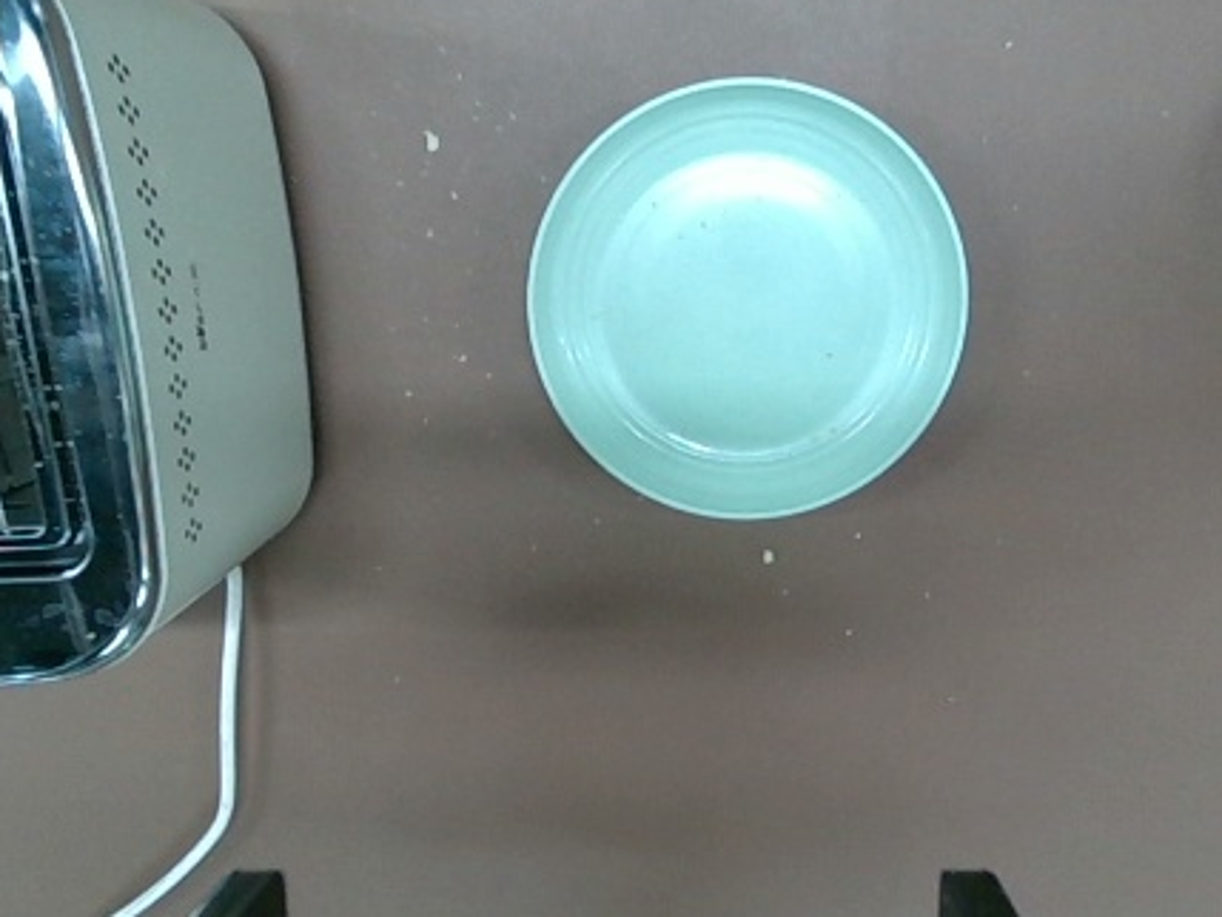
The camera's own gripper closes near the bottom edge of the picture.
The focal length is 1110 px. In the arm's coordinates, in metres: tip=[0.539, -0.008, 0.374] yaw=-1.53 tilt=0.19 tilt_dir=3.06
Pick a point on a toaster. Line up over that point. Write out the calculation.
Toaster: at (29, 138)
Spot straight below the gripper: (684, 388)
Offset right in the image ≈ -0.190 m
Offset up in the image ≈ 0.116 m
Image right, in the arm's axes = (cos(yaw), sin(yaw)) = (cos(-1.53), sin(-1.53)) = (0.041, -0.999)
Image up, in the arm's axes = (-sin(yaw), cos(yaw)) = (0.999, 0.041)
Move = offset right × image right + offset up × image up = -0.190 × (0.041, -0.999) + 0.116 × (0.999, 0.041) = (0.108, 0.195) m
New position = tip + move = (0.539, -0.008) + (0.108, 0.195) = (0.647, 0.187) m
Distance to move = √(0.108² + 0.195²) = 0.223 m
Lined up to begin with (within 0.02 m)? 0.223 ≥ 0.02, so no
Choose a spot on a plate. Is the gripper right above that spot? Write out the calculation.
Plate: at (750, 280)
Spot straight below the gripper: (684, 388)
Offset right in the image ≈ 0.032 m
Offset up in the image ≈ 0.050 m
Image right, in the arm's axes = (cos(yaw), sin(yaw)) = (cos(-1.53), sin(-1.53)) = (0.041, -0.999)
Image up, in the arm's axes = (-sin(yaw), cos(yaw)) = (0.999, 0.041)
Move = offset right × image right + offset up × image up = 0.032 × (0.041, -0.999) + 0.050 × (0.999, 0.041) = (0.051, -0.030) m
New position = tip + move = (0.539, -0.008) + (0.051, -0.030) = (0.590, -0.038) m
Distance to move = √(0.051² + (-0.030)²) = 0.059 m
Lined up (within 0.02 m)? 0.059 ≥ 0.02, so no
